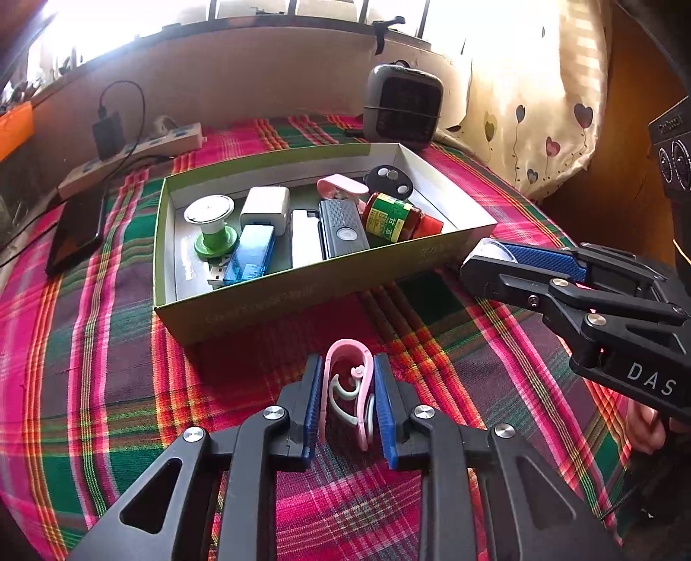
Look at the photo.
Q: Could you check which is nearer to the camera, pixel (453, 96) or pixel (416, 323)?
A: pixel (416, 323)
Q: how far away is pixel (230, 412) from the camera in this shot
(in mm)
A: 109 mm
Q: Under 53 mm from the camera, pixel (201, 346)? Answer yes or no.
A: no
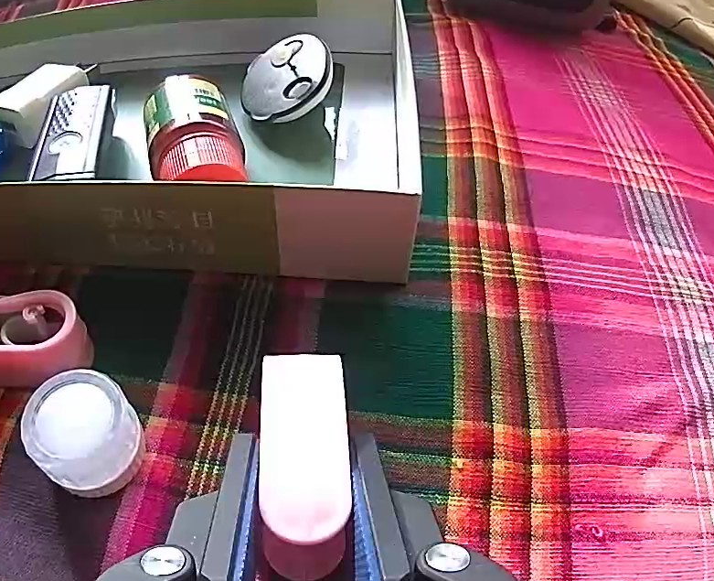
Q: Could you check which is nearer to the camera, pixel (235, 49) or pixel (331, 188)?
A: pixel (331, 188)
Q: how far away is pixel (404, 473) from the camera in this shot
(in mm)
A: 128 mm
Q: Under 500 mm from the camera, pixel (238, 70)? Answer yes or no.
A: yes
